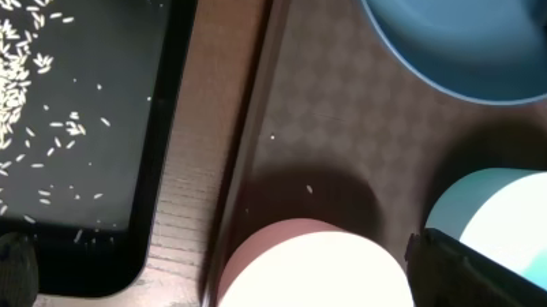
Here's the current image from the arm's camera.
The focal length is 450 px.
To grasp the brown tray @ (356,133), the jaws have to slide right.
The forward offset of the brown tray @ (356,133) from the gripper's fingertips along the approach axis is 177 millimeters.
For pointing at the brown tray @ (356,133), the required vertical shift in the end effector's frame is down.
